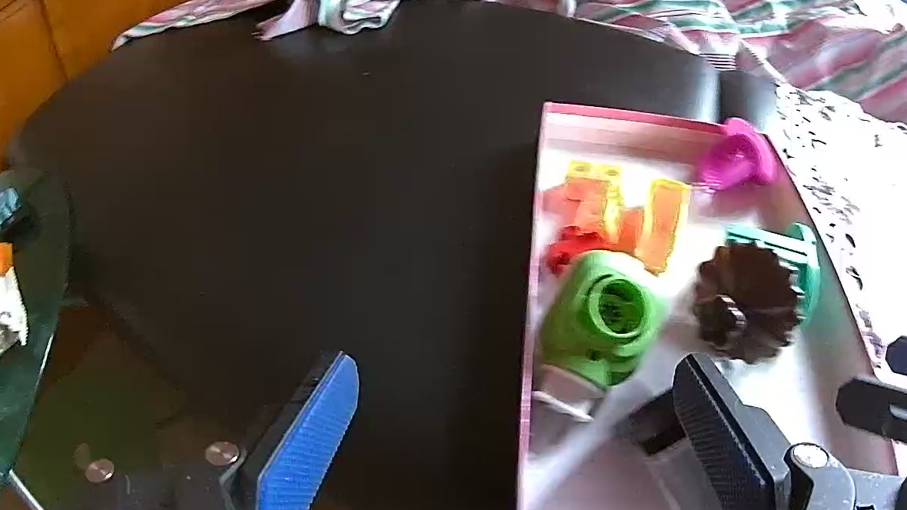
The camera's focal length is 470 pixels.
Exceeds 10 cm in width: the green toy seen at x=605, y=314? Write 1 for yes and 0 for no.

0

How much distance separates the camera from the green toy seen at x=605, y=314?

It's 0.206 m away.

